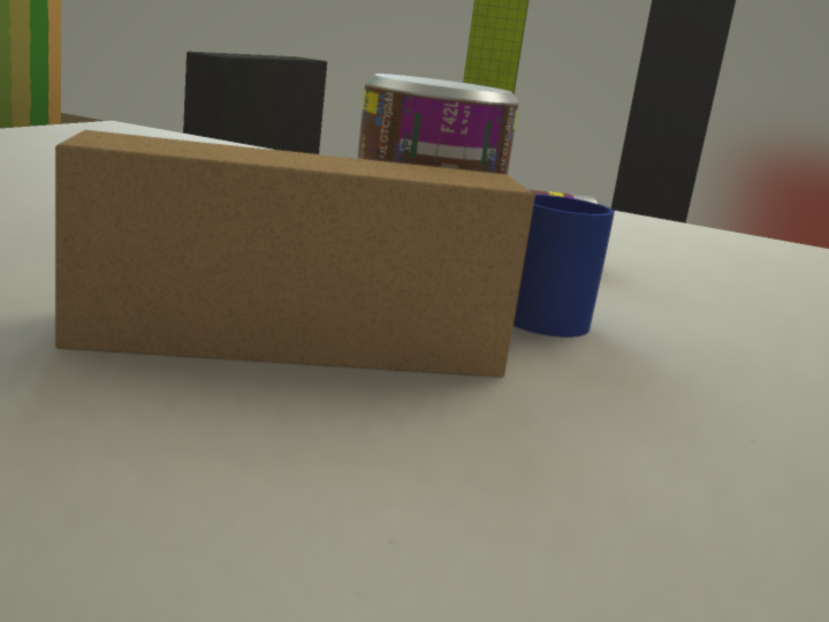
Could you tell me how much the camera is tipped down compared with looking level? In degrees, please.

18°

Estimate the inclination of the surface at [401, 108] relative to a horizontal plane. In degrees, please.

90°

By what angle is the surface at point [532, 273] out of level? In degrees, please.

89°

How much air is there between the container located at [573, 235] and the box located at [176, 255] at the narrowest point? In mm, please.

32 millimetres

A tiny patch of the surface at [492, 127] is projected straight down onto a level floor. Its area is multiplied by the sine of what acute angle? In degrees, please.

0°

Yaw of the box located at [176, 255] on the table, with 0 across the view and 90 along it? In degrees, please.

8°

